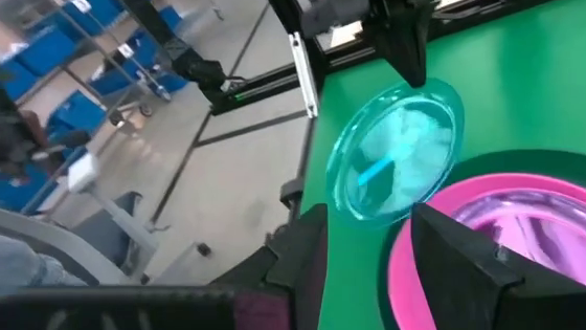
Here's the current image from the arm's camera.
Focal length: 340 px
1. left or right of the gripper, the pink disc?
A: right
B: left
A
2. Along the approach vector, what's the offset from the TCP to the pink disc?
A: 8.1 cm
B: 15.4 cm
B
